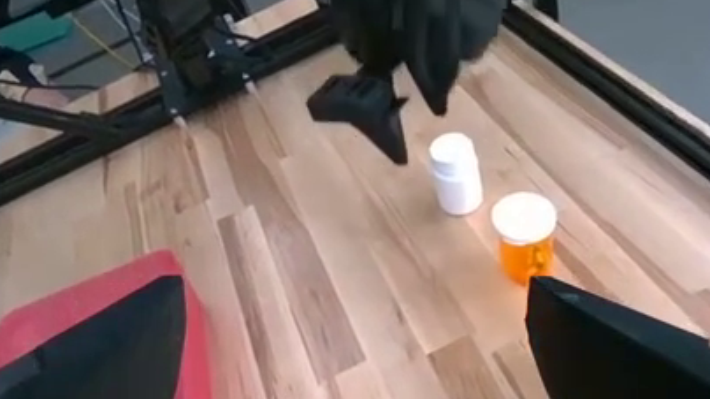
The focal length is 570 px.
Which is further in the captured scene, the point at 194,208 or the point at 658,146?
the point at 194,208

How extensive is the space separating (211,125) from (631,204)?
0.50 meters

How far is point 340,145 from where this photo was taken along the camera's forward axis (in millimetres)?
646

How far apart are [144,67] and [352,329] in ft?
2.00

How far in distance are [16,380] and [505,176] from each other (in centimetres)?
52.4

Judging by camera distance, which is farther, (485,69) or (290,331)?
(485,69)

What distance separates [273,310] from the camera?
52.0 cm

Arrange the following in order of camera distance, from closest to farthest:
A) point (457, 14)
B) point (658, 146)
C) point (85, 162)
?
1. point (457, 14)
2. point (658, 146)
3. point (85, 162)

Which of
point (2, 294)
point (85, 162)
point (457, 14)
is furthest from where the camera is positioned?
point (85, 162)

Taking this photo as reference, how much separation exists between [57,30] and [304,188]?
316.3cm

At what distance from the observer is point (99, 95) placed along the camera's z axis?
2.902ft

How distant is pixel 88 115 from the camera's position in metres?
0.74

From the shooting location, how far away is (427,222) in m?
0.54

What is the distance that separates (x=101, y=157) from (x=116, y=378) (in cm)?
76.9

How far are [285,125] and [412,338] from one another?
13.19 inches

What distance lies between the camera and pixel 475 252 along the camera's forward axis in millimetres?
505

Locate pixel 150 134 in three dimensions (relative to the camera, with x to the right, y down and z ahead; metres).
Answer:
(-0.283, -0.090, 0.767)

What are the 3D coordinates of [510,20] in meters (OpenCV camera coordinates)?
(0.184, -0.215, 0.698)

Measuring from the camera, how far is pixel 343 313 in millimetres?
498

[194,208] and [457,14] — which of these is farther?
[194,208]

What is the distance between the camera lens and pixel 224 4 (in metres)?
1.23

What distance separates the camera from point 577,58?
616mm

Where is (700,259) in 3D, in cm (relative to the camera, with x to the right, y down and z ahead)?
(25.9, 4.5, 44.8)
